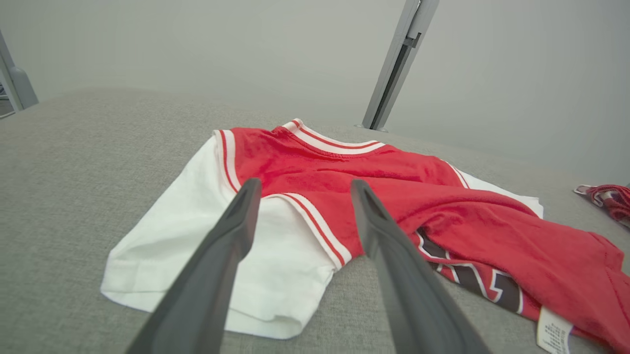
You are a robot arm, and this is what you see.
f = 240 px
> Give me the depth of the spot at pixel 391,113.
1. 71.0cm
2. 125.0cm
1
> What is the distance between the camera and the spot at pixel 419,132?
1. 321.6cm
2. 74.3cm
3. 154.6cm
2
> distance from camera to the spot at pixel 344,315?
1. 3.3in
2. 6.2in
2
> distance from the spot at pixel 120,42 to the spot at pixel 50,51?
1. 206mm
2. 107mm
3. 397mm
1
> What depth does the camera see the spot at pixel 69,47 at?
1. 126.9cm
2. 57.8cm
2
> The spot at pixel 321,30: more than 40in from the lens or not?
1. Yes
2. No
2
